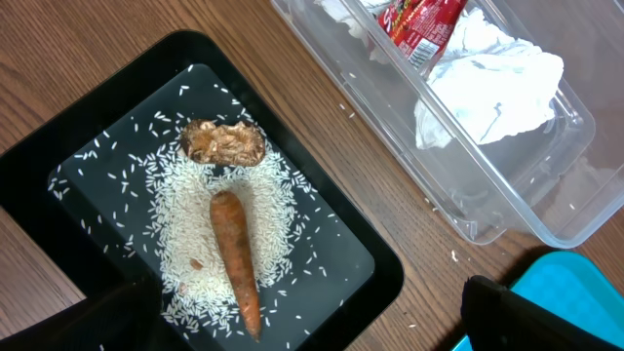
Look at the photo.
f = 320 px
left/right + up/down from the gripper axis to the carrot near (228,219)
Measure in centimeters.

left 6.4, down 6.3

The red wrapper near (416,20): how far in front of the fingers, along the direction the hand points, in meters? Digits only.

0.246

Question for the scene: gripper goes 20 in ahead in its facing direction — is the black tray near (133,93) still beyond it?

Nope

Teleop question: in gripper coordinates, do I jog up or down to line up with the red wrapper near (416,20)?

up

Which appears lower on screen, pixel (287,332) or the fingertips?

Pixel (287,332)

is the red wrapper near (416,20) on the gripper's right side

Yep

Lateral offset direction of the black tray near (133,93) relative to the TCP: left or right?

left

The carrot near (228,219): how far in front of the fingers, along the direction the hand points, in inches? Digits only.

5.2

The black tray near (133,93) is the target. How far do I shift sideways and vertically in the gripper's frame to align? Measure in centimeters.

left 14.6, up 2.1

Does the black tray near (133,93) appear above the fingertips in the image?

Yep

